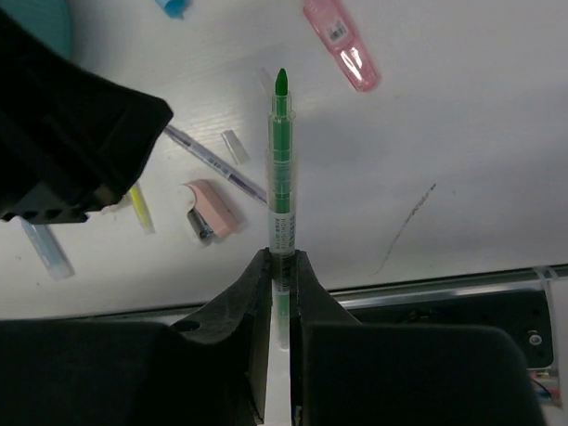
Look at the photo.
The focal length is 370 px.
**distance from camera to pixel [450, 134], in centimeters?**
29.2 cm

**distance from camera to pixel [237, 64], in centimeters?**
32.5 cm

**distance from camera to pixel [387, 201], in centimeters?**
32.1 cm

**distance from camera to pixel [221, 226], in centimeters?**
34.6 cm

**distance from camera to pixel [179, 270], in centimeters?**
40.0 cm

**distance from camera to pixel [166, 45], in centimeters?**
33.8 cm

